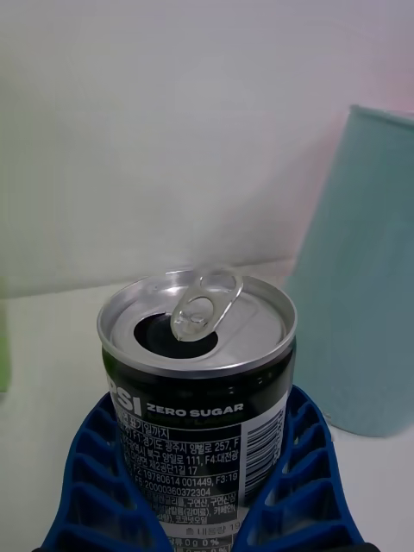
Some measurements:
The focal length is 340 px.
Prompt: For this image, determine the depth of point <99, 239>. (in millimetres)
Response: 343mm

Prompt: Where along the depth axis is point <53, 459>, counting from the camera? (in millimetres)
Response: 212mm

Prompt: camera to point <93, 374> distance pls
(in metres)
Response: 0.271m

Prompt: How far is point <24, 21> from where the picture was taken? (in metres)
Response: 0.227m

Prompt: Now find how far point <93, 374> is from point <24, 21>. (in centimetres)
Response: 25.6cm

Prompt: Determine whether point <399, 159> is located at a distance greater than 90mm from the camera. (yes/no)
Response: Yes

